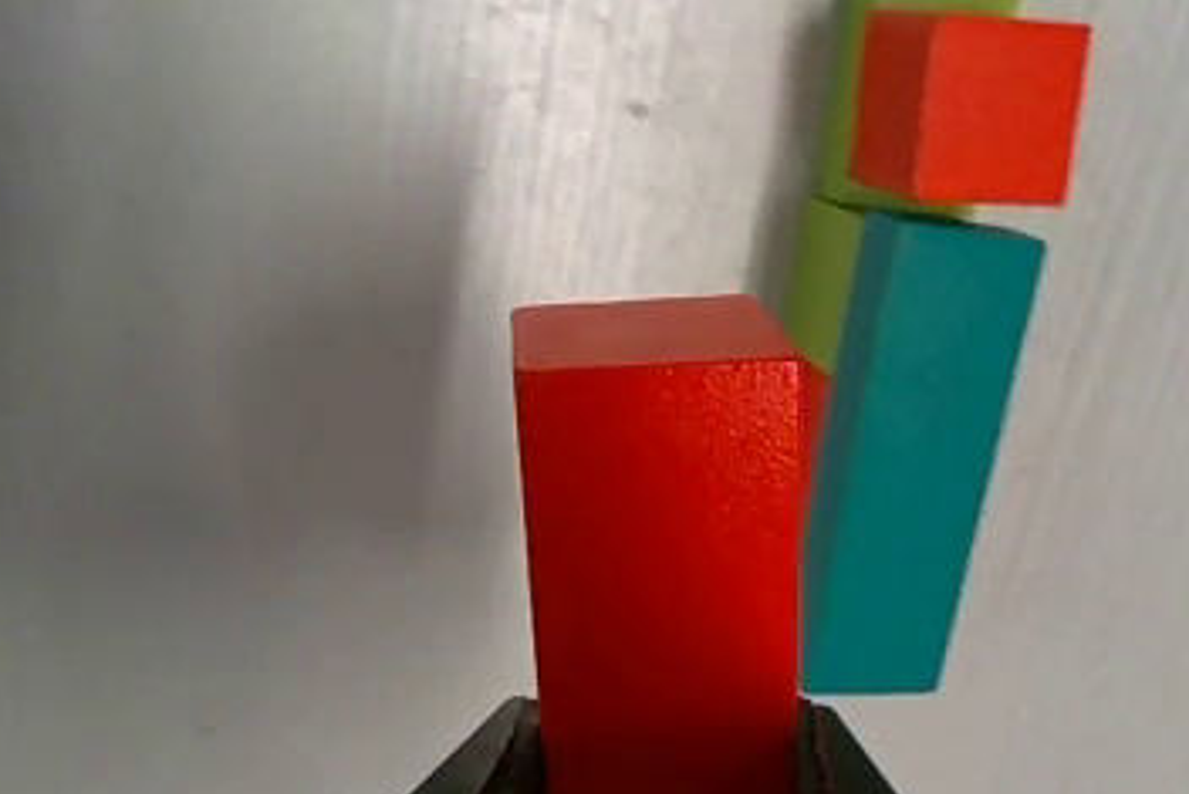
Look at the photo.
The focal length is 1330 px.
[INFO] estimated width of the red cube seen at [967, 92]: 3 cm.
